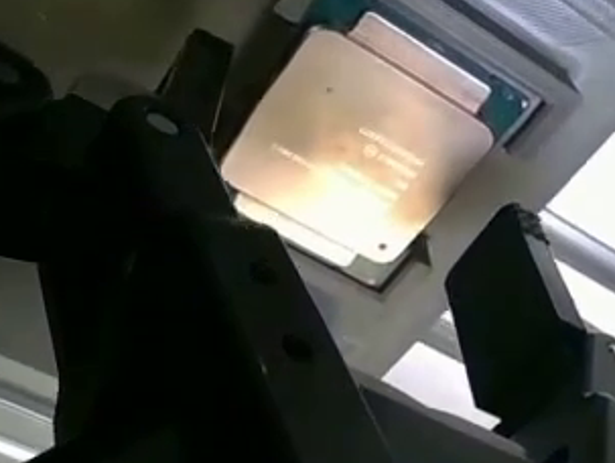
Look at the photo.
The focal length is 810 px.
the spot at pixel (419, 461) or the spot at pixel (494, 120) in front = spot at pixel (419, 461)
farther of the spot at pixel (94, 126) and the spot at pixel (500, 179) = spot at pixel (500, 179)
distance camera to the spot at pixel (425, 329) (millimetres) = 196
the spot at pixel (19, 307) camera depth (millimetres) = 193
